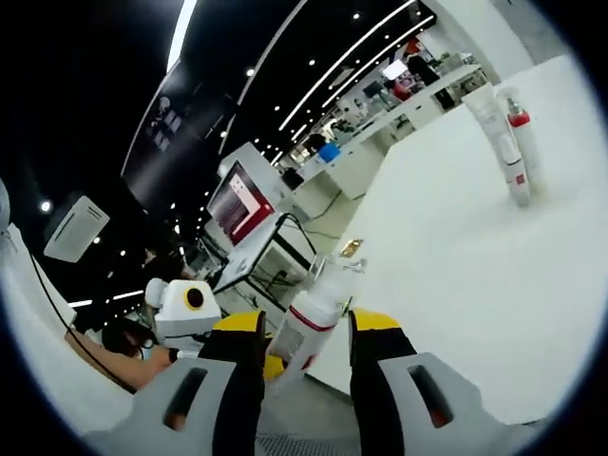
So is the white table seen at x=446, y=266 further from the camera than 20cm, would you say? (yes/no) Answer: Yes
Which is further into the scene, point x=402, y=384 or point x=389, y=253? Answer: point x=389, y=253
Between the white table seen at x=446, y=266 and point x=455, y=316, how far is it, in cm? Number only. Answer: 9.5
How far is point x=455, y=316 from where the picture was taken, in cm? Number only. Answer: 18.4
